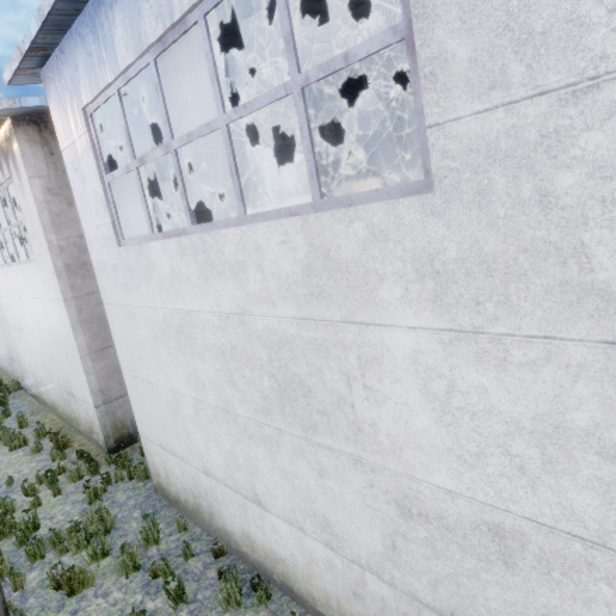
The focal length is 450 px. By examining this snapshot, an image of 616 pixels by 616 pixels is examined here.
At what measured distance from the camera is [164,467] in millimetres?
8282

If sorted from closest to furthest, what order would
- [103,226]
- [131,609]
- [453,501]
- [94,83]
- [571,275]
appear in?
[571,275] < [453,501] < [94,83] < [131,609] < [103,226]

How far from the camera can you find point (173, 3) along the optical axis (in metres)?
4.32

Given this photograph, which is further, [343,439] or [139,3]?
[139,3]

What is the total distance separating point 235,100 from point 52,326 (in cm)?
732

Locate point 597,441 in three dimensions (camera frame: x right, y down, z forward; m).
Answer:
(1.69, 0.77, 2.67)

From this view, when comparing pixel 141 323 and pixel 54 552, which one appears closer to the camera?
pixel 141 323

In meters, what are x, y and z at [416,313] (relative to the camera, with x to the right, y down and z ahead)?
(0.80, 0.03, 3.32)

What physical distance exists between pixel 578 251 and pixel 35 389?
1767 centimetres

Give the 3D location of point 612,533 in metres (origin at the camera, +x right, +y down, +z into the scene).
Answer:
(1.83, 1.35, 2.77)

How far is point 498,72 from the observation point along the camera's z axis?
245 centimetres

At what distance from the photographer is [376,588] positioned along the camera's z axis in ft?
15.2

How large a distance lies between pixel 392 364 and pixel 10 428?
1352 cm

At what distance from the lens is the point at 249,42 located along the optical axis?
346 inches

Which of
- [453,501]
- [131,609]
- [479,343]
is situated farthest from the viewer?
[131,609]

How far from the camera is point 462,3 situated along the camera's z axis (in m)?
2.48

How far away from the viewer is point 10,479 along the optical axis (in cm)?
1044

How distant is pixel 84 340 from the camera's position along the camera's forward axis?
10.5 metres

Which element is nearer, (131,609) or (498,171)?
(498,171)

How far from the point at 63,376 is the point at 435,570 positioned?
37.0ft

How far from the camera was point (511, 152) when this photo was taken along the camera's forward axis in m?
2.53

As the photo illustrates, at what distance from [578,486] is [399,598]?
96.8 inches

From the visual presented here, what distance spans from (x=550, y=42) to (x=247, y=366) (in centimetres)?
410
